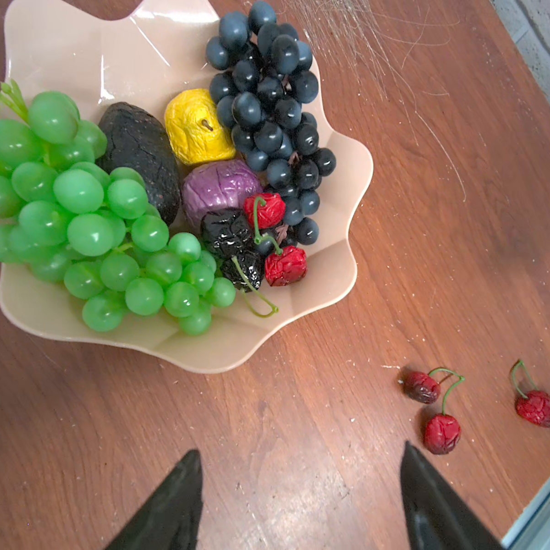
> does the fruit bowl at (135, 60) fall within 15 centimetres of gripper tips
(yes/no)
no
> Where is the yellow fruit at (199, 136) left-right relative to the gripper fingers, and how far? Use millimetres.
70 millimetres to the left, approximately.
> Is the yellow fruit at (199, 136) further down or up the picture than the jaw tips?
In the picture, the yellow fruit at (199, 136) appears further up.
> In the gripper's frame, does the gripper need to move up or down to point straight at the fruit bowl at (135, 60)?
Go up.
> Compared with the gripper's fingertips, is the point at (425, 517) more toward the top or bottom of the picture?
The point at (425, 517) is closer to the bottom edge than the gripper's fingertips.
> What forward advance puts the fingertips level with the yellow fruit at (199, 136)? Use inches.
Something like 6.9 inches.
